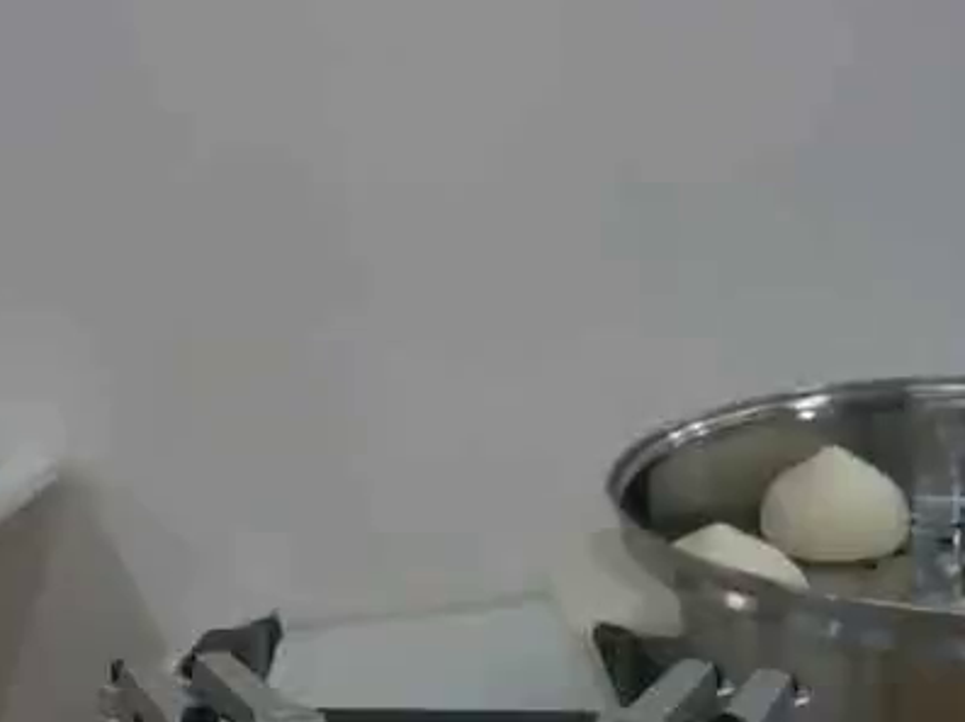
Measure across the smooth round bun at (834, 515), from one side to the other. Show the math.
Physical size ≈ 6.3 cm
Edges: (834, 448), (834, 562)
Size in the image = 562 - 448 = 114 px
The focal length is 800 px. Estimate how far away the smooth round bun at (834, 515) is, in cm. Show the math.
Distance = focal length * physical size / size in the image = 800 * 6.3 / 114 = 44.2 cm
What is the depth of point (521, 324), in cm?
71.3
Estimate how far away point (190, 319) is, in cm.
74.0
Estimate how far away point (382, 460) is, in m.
0.760
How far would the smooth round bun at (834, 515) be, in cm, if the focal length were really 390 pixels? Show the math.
Distance = focal length * physical size / size in the image = 390 * 6.3 / 114 = 21.6 cm
